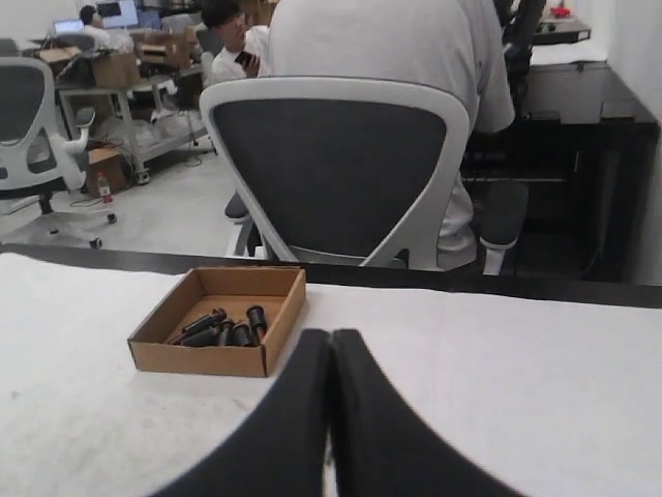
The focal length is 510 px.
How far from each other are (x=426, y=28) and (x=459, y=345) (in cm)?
59.8

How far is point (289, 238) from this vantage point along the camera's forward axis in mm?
1018

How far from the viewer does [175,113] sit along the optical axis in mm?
3840

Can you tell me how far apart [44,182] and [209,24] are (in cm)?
109.3

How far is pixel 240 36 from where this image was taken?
2081mm

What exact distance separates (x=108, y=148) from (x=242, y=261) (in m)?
2.892

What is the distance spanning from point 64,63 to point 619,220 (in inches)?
126.84

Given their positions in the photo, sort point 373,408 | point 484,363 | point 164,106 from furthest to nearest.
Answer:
point 164,106 > point 484,363 > point 373,408

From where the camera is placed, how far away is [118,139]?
3.380 meters

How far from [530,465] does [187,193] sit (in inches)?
114.42

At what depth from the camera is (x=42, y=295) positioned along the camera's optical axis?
710 mm

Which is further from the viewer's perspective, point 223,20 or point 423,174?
point 223,20

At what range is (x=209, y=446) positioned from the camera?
0.435m

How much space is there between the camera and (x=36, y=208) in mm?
2970

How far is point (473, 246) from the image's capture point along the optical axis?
109.1cm

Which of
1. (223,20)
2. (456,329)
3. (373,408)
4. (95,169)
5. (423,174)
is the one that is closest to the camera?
(373,408)

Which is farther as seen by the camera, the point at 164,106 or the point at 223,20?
the point at 164,106

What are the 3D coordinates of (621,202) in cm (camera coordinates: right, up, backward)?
(74.6, 6.2, -131.0)

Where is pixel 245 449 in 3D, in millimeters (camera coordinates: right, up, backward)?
(-12, -31, -70)

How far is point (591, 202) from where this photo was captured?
1564 millimetres

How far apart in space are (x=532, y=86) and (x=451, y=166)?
92.6cm

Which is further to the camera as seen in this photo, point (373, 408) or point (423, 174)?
point (423, 174)

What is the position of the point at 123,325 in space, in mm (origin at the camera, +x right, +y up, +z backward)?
(-250, -120, -619)
